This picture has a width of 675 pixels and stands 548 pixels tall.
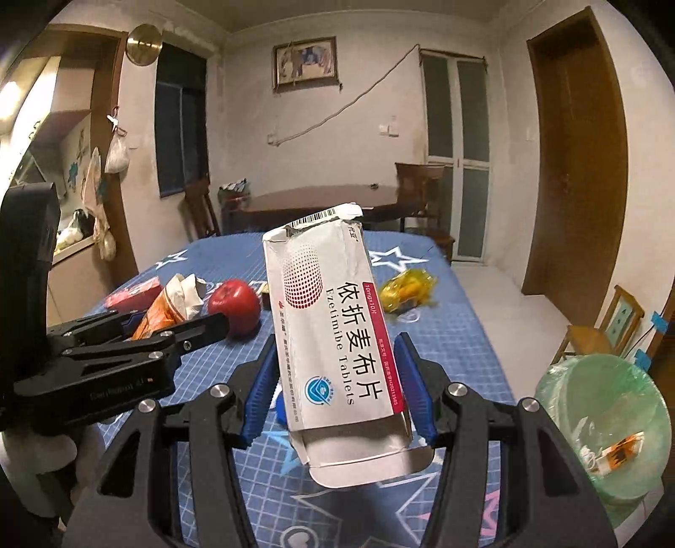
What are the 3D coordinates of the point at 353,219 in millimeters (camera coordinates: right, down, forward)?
(7, -30, 127)

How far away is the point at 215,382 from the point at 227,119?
8.431 ft

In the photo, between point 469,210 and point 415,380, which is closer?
point 415,380

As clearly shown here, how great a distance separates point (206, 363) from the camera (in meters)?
0.266

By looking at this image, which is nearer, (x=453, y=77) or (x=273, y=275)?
(x=273, y=275)

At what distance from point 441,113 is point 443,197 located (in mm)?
768

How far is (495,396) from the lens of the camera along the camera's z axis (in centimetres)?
20.2

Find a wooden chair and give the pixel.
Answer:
[607,329]

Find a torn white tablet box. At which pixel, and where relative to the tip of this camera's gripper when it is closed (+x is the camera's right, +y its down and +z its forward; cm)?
(333, 337), offset (-0.4, -1.3, -2.8)

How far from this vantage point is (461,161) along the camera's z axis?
1.920m

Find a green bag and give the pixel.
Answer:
(603, 425)

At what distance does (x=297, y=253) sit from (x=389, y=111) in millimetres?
2201

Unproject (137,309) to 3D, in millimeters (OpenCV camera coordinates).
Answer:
(-375, 55, 367)

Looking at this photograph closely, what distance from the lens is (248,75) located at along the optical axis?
1.740 metres

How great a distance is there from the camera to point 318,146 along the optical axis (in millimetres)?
2004

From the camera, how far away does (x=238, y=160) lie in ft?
7.011

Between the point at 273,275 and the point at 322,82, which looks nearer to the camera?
the point at 273,275

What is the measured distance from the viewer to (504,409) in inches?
2.58

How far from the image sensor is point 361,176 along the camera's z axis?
2.061 metres

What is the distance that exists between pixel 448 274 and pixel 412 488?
15.37 inches
